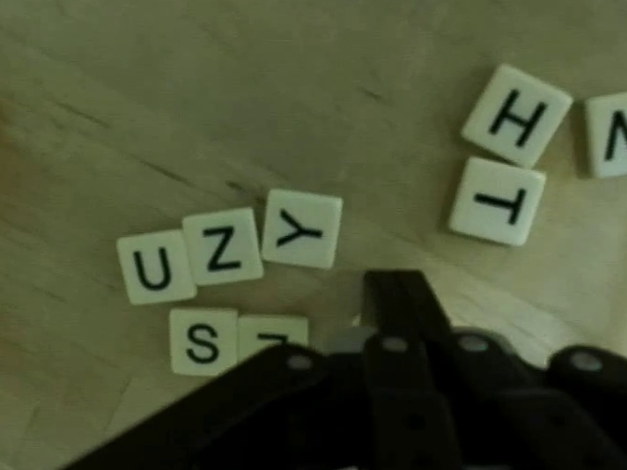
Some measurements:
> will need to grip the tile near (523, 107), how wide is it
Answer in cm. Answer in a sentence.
The width across the tile near (523, 107) works out to 1.9 centimeters.
